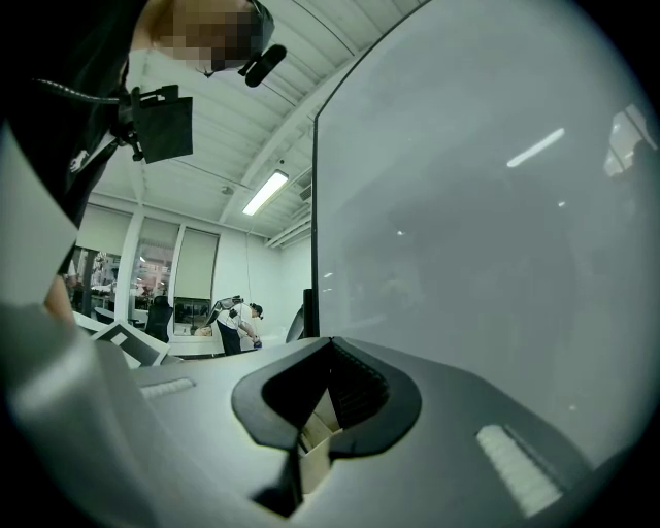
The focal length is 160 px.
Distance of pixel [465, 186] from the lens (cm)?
10.0 centimetres.
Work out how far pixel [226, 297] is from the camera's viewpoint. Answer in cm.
296.1 centimetres.
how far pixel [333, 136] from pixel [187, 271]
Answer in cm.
376.0 centimetres.
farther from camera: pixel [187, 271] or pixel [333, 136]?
Pixel [187, 271].
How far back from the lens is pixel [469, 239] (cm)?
9.9 centimetres.
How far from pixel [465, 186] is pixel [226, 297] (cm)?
382.6 centimetres.
